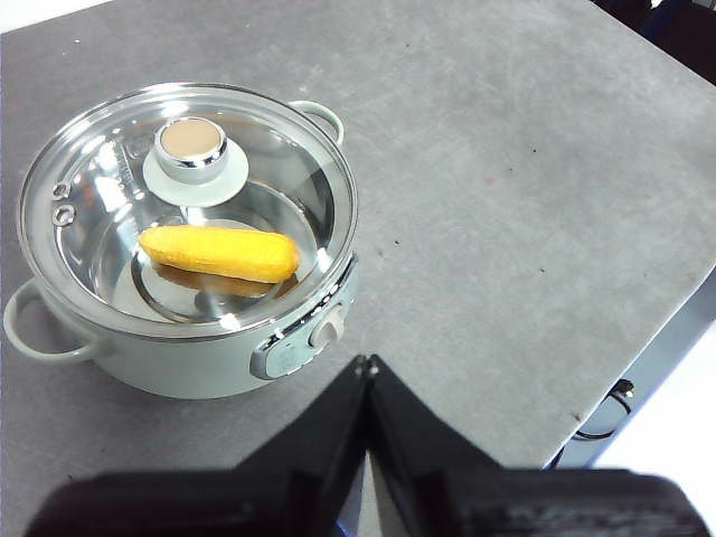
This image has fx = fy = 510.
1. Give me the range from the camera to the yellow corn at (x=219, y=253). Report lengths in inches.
Roughly 16.8 inches from the viewpoint.
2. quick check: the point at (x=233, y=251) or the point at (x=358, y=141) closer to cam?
Pretty sure it's the point at (x=233, y=251).
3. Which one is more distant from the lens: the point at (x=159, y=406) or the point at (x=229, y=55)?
I think the point at (x=229, y=55).
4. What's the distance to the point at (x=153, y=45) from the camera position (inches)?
I'd estimate 25.9 inches.
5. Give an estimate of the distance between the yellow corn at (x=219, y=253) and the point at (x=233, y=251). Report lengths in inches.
0.4 inches or so.
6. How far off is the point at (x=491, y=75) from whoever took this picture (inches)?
Close to 28.7 inches.
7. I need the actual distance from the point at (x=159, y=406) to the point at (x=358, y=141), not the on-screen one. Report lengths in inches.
About 14.8 inches.
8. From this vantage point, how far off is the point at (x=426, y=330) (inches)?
It's about 19.9 inches away.
